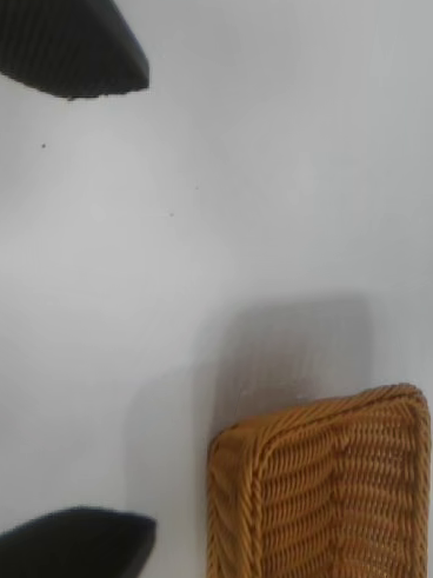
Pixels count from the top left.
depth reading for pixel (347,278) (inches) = 22
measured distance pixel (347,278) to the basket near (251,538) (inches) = 10
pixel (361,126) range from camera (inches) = 21
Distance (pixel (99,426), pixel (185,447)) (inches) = 3
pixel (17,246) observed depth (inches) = 15
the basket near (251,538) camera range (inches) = 15
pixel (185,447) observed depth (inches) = 18
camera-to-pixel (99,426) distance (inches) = 16
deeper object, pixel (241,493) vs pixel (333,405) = pixel (333,405)
